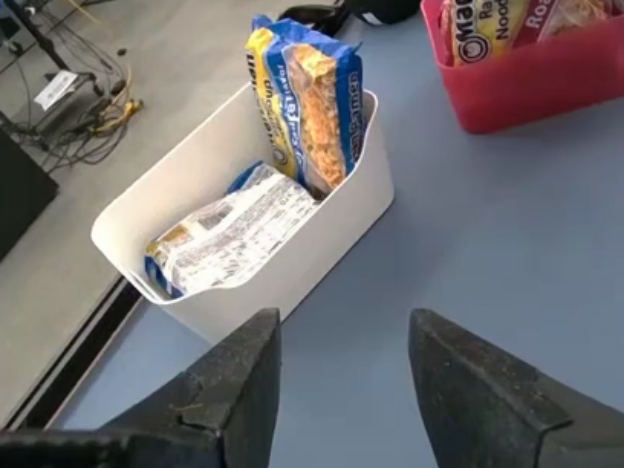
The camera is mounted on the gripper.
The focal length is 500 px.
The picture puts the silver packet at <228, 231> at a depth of 36cm.
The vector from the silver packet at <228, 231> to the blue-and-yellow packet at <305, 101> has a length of 11cm.
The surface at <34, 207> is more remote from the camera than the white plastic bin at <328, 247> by 198cm.
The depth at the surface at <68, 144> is 278cm.
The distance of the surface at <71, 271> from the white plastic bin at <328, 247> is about 189cm.
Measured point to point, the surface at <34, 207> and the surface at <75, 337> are 225cm apart.
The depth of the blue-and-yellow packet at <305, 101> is 33cm.
